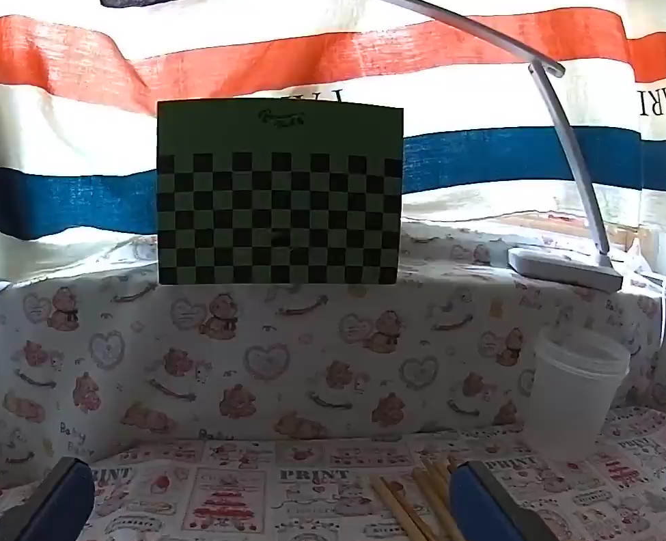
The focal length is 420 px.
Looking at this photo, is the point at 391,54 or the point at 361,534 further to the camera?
the point at 391,54

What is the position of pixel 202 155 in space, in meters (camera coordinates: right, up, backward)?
(-0.085, 0.080, -0.269)

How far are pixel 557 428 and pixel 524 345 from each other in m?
0.087

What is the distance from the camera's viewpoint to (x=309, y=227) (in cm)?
29.3

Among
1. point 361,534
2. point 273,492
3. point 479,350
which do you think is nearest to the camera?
point 361,534

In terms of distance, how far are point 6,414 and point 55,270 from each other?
149 mm

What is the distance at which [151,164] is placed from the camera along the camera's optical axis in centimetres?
33.3

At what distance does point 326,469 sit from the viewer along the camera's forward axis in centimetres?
30.1

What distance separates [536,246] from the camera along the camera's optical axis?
1.615 feet

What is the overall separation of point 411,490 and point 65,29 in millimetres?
462

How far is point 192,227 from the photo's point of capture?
0.908 ft

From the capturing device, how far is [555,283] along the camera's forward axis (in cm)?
38.2

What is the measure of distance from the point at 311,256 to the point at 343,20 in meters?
0.299

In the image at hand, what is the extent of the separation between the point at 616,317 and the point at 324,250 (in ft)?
1.125

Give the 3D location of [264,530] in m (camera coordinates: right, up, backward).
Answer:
(-0.039, -0.162, -0.224)

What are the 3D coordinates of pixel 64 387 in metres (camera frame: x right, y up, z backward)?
(-0.226, -0.093, -0.292)

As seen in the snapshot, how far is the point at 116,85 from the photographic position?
0.971ft

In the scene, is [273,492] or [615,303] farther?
[615,303]

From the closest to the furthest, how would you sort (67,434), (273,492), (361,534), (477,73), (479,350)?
1. (361,534)
2. (273,492)
3. (67,434)
4. (479,350)
5. (477,73)

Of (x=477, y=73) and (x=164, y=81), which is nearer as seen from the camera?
(x=164, y=81)

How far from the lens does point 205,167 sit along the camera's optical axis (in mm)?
271

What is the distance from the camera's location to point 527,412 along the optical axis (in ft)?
1.239

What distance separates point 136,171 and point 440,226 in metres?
0.317
